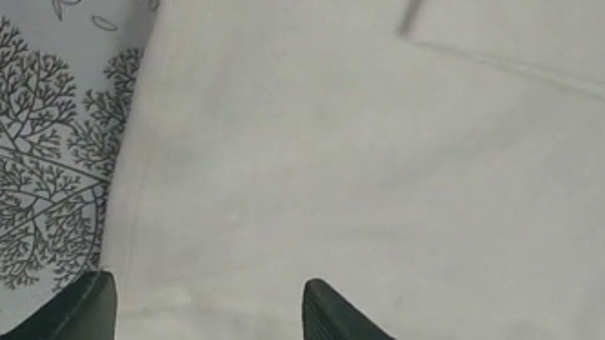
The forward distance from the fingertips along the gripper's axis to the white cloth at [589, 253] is 2.3 inches.
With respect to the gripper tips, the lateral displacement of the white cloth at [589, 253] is 5.1 inches to the right.
